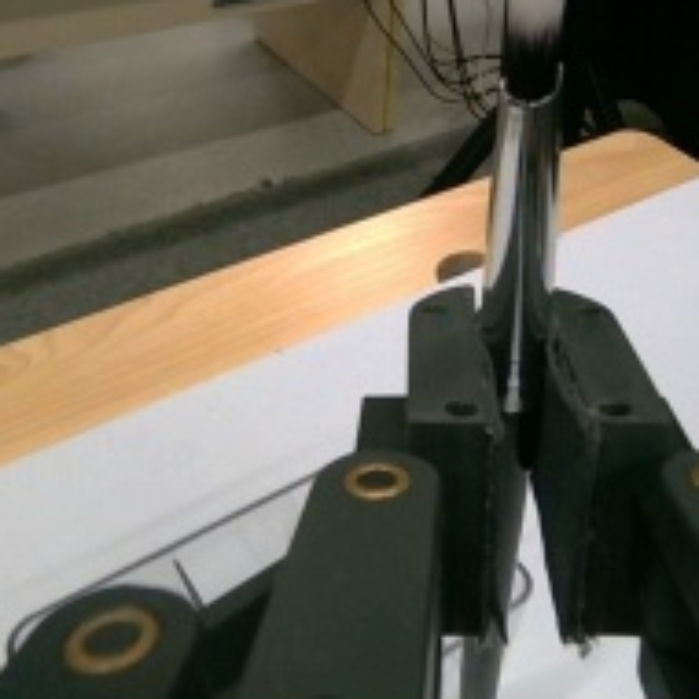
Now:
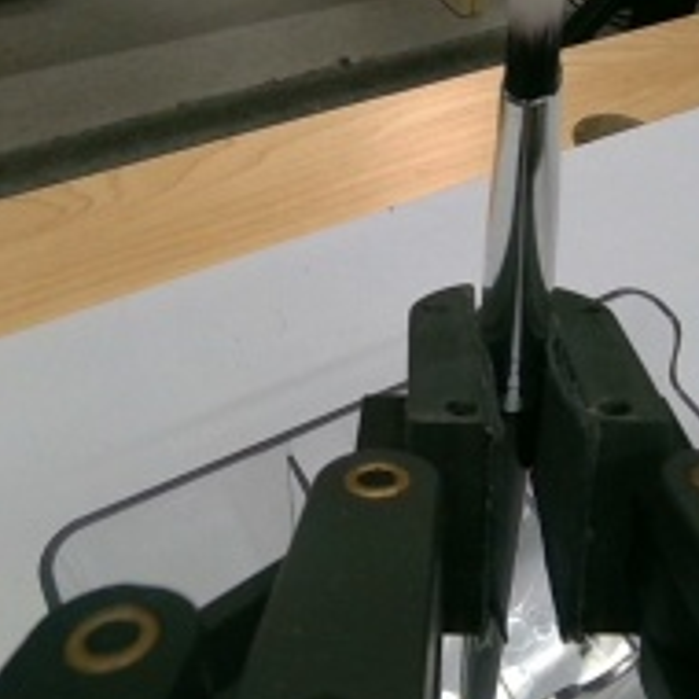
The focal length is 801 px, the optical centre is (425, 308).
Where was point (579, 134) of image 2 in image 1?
[441, 270]
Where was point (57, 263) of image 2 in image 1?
[1, 415]
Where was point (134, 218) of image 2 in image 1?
[66, 372]
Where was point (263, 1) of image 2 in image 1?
[186, 130]
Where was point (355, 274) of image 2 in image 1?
[250, 408]
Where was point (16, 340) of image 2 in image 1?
out of view
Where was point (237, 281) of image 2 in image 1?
[153, 422]
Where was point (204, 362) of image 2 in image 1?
[127, 492]
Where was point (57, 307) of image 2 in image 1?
[2, 453]
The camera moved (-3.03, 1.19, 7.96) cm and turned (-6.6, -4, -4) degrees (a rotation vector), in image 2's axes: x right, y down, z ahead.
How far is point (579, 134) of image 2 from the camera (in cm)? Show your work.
In image 1: (441, 270)
Lens distortion: small
Corrected for the turn = (441, 270) rotated by (6.6, 4, 4) degrees = (504, 180)
Shift in x = 504 - 579 = -75 px
Pixels from centre = 504 - 425 = 79 px
Depth = (focal length * move right - pixels from centre * move ahead) / shift = (801 * (-3.03) - 79 * 7.96) / (-75) = (-2427.03 - 628.84) / (-75) = -3055.87 / (-75) = 40.7 cm
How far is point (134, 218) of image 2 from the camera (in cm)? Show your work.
In image 1: (66, 372)
Lens distortion: small
Corrected for the turn = (66, 372) rotated by (6.6, 4, 4) degrees = (131, 257)
Shift in y = 257 - 218 = 39 px
Pixels from centre = 257 - 308 = -51 px
Depth = (focal length * move down - pixels from centre * move ahead) / shift = (801 * 1.19 - (-51) * 7.96) / 39 = (953.19 - (-405.96)) / 39 = 1359.15 / 39 = 34.9 cm
